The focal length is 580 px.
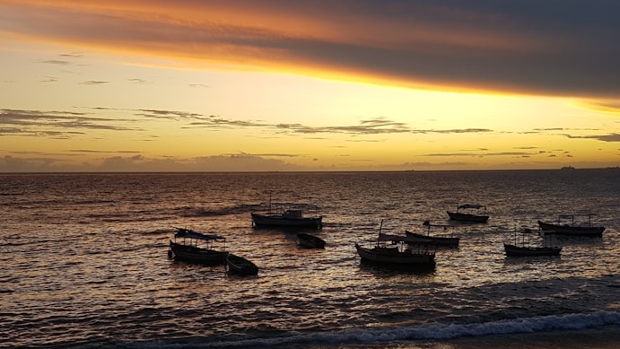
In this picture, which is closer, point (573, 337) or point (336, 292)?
point (573, 337)

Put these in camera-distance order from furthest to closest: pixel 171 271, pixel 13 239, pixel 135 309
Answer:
pixel 13 239, pixel 171 271, pixel 135 309

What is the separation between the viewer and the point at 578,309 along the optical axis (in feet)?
92.7

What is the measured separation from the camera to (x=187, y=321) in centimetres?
2819

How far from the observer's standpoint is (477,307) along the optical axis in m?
29.8

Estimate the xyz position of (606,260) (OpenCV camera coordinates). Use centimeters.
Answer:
(2438, 707, 4530)

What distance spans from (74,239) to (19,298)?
31.4 metres

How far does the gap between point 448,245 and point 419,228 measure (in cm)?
2057

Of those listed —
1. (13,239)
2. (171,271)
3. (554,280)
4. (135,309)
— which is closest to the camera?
(135,309)

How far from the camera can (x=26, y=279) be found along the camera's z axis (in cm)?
4061

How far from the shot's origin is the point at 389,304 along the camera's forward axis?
103 ft

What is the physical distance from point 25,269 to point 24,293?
10009 mm

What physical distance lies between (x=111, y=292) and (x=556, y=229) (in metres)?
48.5

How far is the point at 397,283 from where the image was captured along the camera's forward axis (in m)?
38.8

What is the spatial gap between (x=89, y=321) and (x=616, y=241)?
51.2 metres

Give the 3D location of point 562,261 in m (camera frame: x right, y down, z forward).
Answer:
(20.90, 7.22, 46.13)

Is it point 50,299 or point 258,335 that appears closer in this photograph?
point 258,335

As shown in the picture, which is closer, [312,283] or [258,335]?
[258,335]

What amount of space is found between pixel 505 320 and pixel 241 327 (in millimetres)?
12247

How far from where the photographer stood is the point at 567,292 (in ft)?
107

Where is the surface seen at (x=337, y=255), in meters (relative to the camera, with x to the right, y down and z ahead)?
(2.62, 7.47, 53.31)

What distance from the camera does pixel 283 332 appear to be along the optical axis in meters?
25.5

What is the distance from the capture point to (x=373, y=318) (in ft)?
92.9
